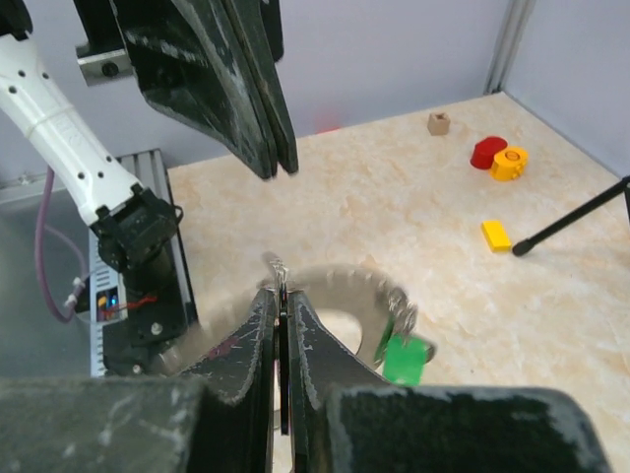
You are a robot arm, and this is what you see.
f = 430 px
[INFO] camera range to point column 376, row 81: 84.8 centimetres
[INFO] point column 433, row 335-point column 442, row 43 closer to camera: point column 433, row 335
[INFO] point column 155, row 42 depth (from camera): 14.1 centimetres
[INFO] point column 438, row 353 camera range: 50.6 centimetres
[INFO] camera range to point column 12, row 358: 49.1 centimetres
